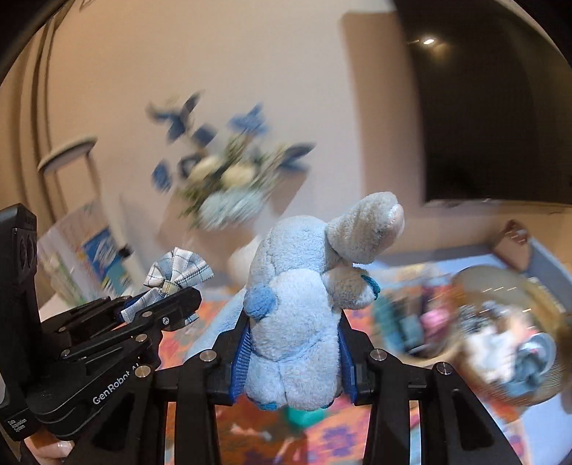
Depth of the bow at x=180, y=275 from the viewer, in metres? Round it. Around 0.15 metres.
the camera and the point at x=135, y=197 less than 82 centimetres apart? Yes.
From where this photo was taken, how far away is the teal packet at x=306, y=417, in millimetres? Around 187 millimetres.
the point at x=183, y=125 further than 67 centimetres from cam No.
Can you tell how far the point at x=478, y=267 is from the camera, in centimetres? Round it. Around 28 centimetres.
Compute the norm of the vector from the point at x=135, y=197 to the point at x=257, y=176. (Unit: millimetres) Around 367 millimetres.
